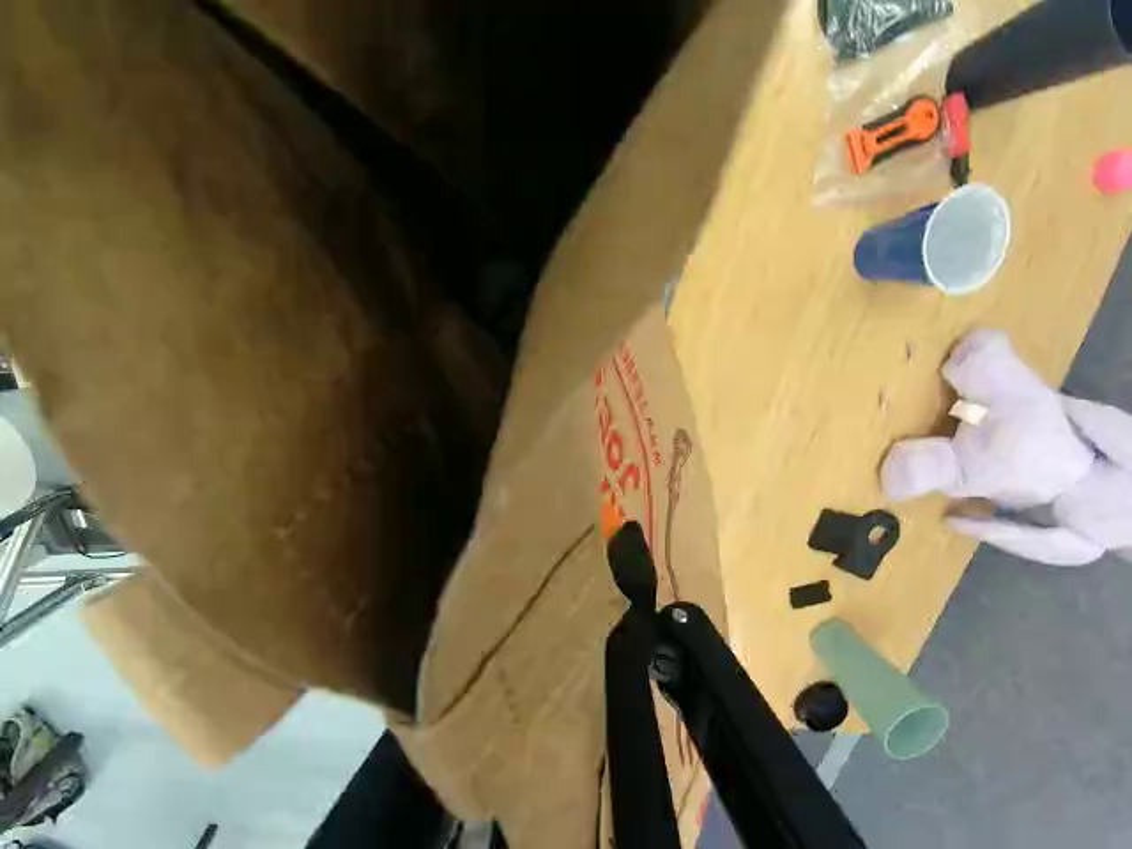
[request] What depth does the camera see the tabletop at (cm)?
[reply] about 51.0 cm
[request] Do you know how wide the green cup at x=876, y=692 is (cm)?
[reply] about 7.7 cm
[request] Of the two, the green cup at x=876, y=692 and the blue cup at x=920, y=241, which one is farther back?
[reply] the green cup
